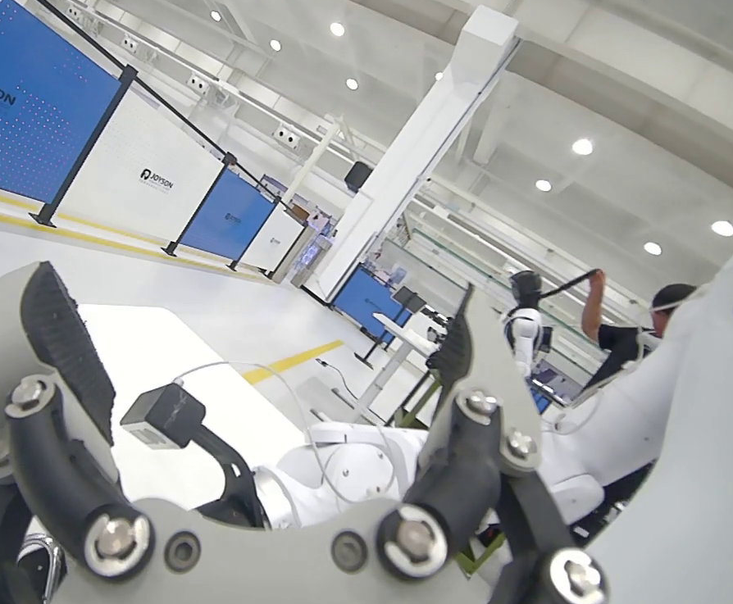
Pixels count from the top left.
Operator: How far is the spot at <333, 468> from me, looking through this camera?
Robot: About 0.33 meters
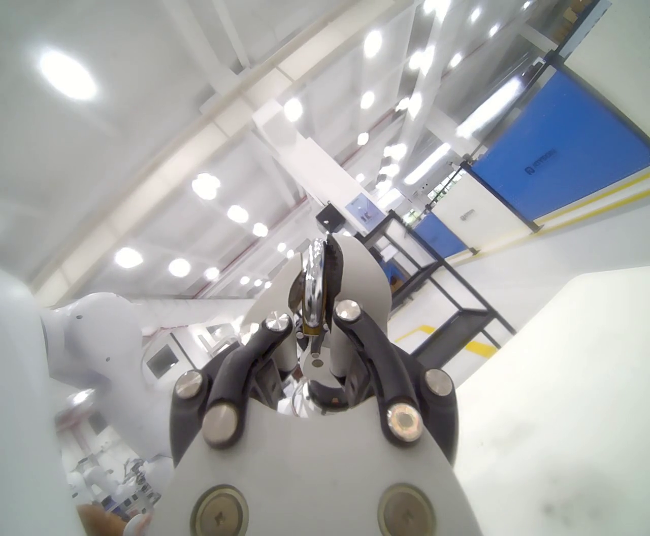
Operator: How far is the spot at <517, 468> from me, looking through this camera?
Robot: About 0.29 meters
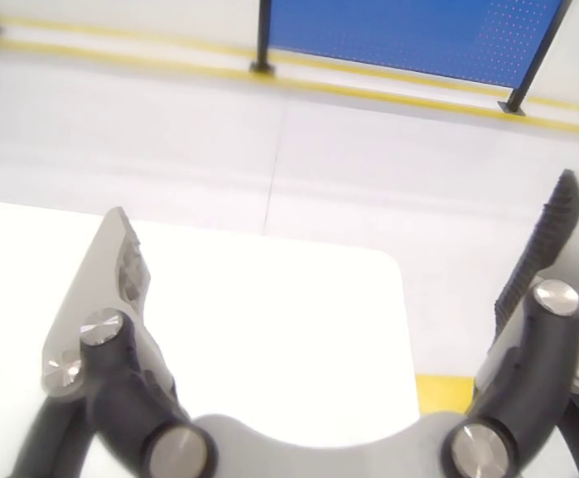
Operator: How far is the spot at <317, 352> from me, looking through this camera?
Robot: About 0.41 meters
